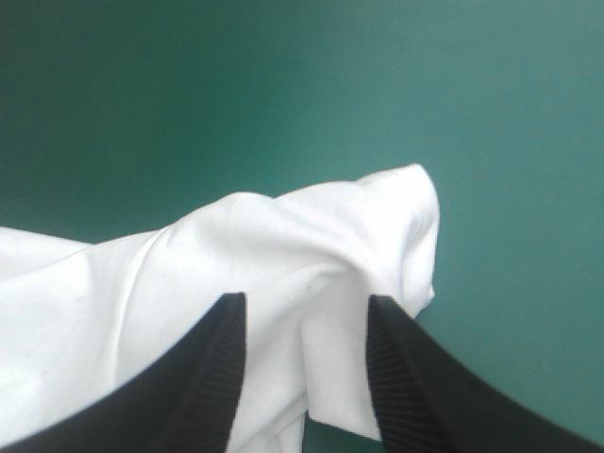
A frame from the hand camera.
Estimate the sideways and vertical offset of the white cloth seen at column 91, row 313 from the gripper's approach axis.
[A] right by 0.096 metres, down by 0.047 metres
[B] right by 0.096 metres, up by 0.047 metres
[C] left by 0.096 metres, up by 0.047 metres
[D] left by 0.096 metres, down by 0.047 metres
[D] left by 0.096 metres, down by 0.047 metres
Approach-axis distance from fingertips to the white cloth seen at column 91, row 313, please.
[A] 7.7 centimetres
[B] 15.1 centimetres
[A] 7.7 centimetres
